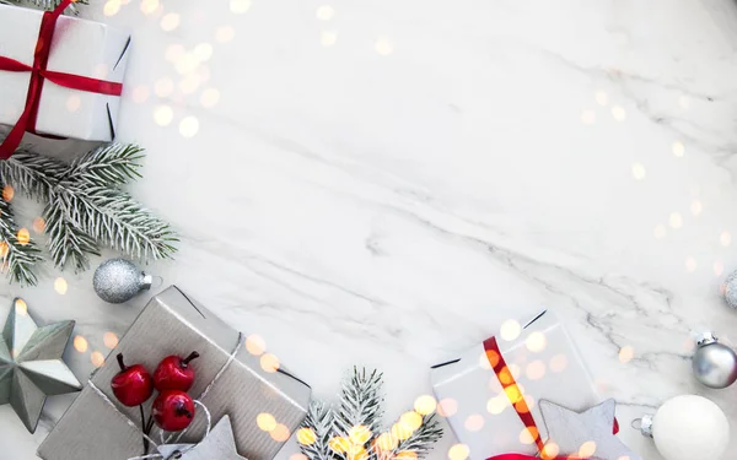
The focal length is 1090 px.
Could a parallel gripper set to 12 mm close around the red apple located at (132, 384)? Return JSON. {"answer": false}
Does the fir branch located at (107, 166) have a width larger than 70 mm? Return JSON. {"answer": false}
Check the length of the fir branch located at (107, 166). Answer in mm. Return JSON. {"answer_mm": 50}
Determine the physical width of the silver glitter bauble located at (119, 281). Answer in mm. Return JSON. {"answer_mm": 28}
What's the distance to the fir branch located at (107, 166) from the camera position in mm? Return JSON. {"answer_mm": 707}
